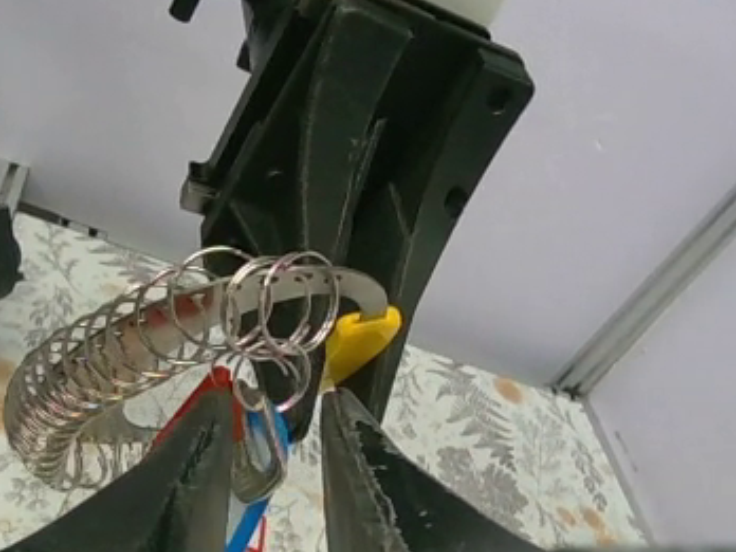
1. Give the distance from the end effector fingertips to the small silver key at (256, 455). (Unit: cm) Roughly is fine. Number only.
3
